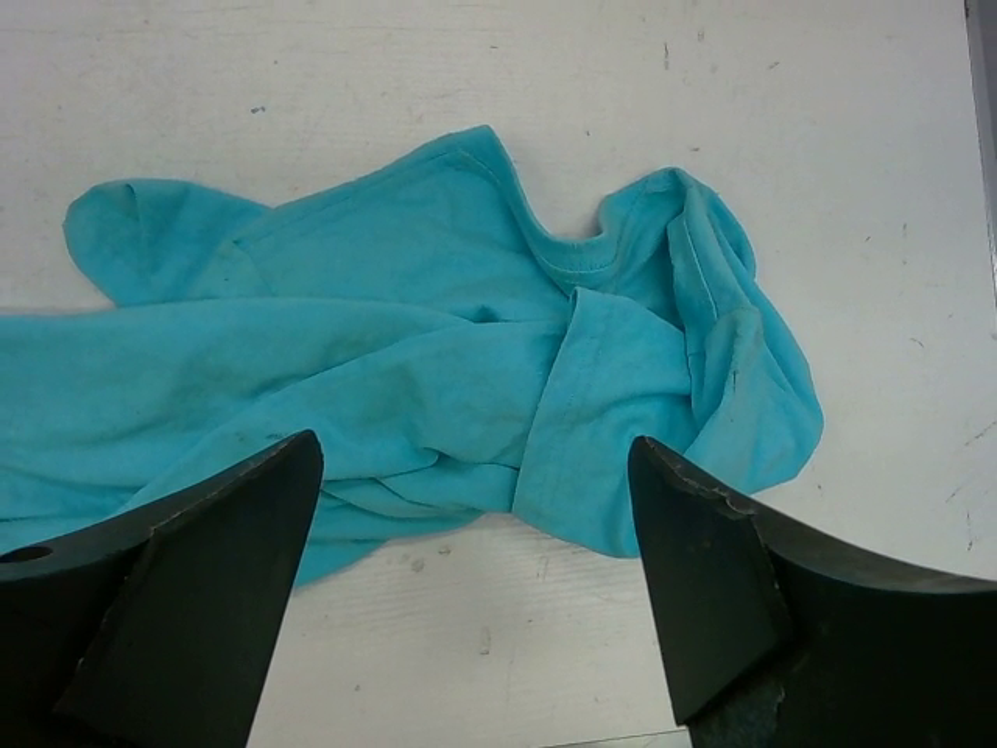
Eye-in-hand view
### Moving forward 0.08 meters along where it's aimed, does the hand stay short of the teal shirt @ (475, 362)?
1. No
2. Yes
2

